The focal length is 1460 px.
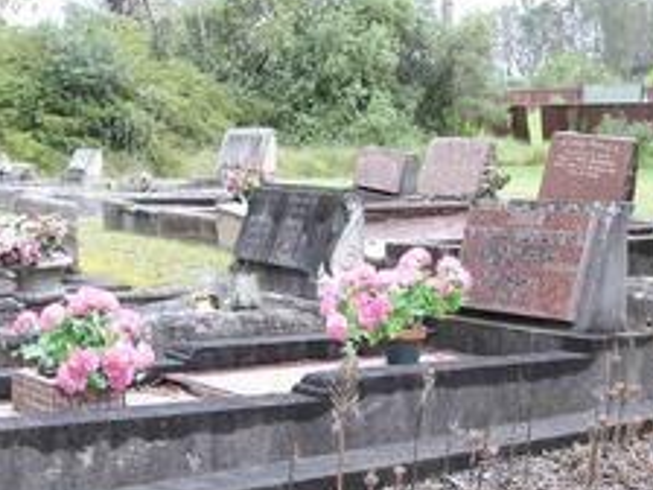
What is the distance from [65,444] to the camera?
550 cm

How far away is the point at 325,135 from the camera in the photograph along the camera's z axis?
34685 millimetres

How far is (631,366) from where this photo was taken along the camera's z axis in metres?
7.51

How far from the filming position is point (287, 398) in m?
6.10

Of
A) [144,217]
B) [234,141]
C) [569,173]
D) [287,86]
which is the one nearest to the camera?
[569,173]

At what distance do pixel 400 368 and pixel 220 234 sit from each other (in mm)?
9597

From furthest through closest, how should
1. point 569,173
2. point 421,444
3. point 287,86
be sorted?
1. point 287,86
2. point 569,173
3. point 421,444

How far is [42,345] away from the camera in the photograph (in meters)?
6.01

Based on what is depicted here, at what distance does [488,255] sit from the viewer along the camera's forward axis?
322 inches

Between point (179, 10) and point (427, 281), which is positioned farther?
point (179, 10)

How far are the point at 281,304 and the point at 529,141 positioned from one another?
32042mm

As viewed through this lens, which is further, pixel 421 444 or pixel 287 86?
pixel 287 86

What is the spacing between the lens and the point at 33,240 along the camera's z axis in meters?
11.3

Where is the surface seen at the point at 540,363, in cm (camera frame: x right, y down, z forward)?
(104, 57, 705)

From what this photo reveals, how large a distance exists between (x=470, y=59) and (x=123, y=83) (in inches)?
418

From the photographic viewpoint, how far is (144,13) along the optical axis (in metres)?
35.9

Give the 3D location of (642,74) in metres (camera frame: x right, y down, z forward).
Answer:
(15.05, -8.12, 69.56)

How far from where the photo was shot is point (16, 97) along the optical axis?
29898 mm

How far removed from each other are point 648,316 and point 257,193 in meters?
3.01

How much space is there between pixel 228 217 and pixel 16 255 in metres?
4.97

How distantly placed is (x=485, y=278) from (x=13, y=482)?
348cm

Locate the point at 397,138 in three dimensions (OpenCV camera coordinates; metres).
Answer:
(1.73, -2.57, 35.36)

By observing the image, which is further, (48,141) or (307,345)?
(48,141)
